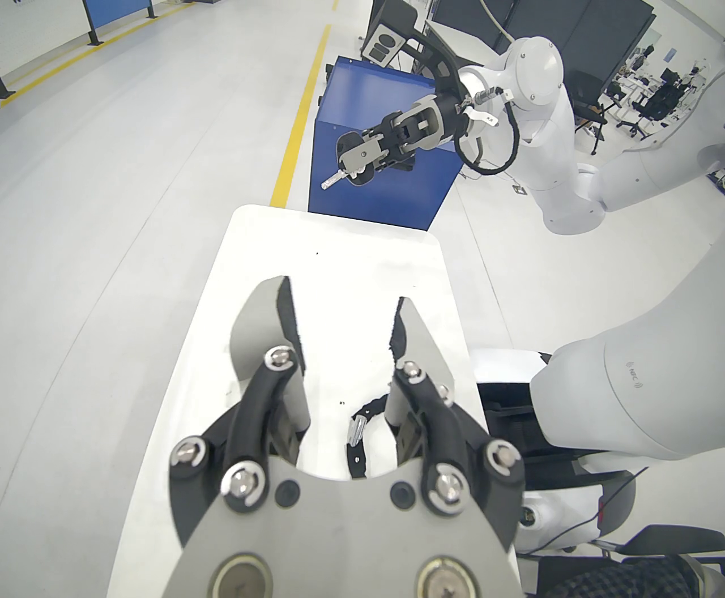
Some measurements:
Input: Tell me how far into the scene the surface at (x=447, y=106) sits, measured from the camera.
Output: 11.7 inches.
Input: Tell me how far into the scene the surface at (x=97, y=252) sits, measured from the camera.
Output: 49.1 inches.
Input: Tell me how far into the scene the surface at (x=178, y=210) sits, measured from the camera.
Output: 58.8 inches.
